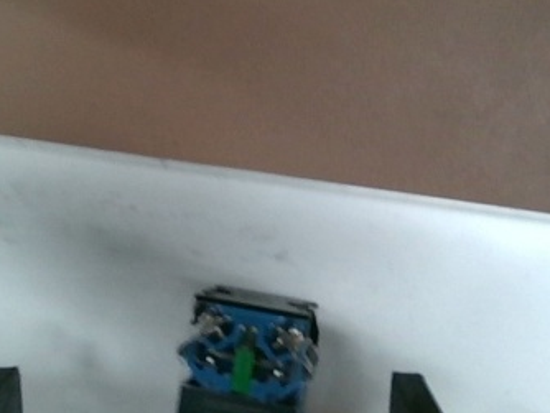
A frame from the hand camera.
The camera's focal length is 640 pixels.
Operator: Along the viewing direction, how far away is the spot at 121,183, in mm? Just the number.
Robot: 208
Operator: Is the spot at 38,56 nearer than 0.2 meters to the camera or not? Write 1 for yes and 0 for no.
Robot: 0
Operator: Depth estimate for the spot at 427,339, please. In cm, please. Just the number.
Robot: 20.3
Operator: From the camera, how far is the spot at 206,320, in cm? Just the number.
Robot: 19.1
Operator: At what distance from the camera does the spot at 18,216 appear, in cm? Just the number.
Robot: 21.4
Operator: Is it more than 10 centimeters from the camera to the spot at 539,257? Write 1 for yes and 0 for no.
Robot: 1
